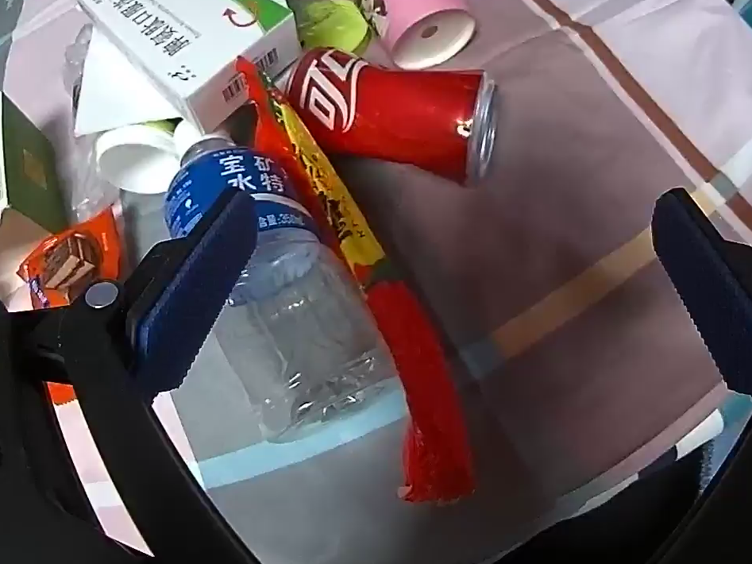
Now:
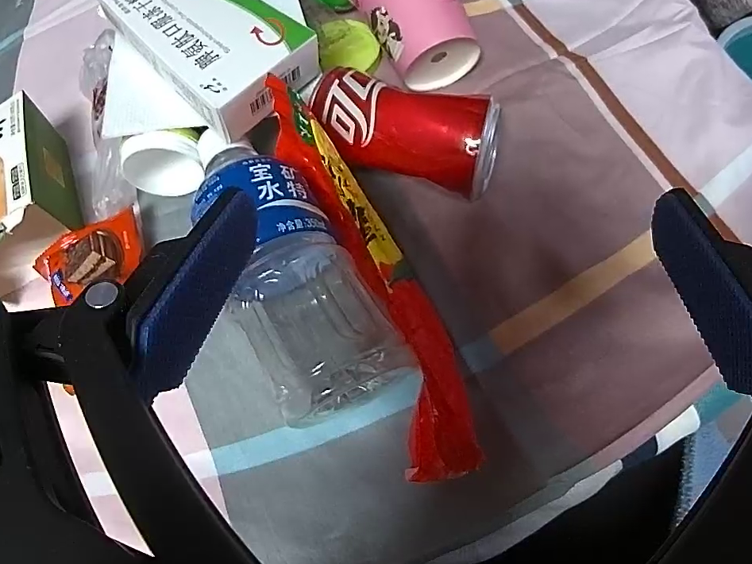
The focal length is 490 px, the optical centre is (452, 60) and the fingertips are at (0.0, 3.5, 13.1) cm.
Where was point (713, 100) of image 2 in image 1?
[731, 69]
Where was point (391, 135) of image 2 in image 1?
[375, 118]
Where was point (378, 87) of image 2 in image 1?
[358, 66]
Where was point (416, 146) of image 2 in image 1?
[403, 129]
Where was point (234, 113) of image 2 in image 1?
[206, 101]
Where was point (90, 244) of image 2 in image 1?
[68, 247]
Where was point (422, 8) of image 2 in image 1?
out of view
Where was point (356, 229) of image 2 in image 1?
[329, 225]
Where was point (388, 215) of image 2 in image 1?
[375, 207]
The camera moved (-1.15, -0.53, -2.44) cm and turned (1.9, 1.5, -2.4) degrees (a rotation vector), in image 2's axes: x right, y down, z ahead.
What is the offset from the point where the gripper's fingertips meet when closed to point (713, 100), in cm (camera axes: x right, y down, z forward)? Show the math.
In image 1: (731, 69)
Lens distortion: too large to triangulate
Estimated depth ≈ 28.9 cm
Right of the camera ≈ 17.2 cm
Down from the camera ≈ 2.6 cm
From the fingertips = (right, down, depth) − fingertips = (17.2, 2.6, 28.9) − (0.0, 3.5, 13.1) = (17.2, -0.9, 15.8) cm
Would closing now pinch that exact spot? no
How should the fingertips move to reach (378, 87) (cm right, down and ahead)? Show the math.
In image 1: (358, 66)
Lens distortion: small
Corrected for the turn = (358, 66) rotated by (-1.9, -1.5, 2.4) degrees = (344, 78)
Parallax in x = 344 − 378 = -34 px
Pixels from centre = 344 − 452 = -108 px
Depth = (focal length × move right − pixels from centre × move ahead) / parallax = (490 × (-1.15) − (-108) × (-2.44)) / (-34) = (-563.5 − 263.52) / (-34) = -827.02 / (-34) = 24.3 cm
Right of the camera = (x − centre x) × depth / focal length = (378 − 452) × 24.3 / 490 = -3.7 cm
Down from the camera = (y − centre y) × depth / focal length = (87 − 60) × 24.3 / 490 = 1.3 cm
From the fingertips = (right, down, depth) − fingertips = (-3.7, 1.3, 24.3) − (0.0, 3.5, 13.1) = (-3.7, -2.2, 11.2) cm
Would closing now pinch that exact spot? no
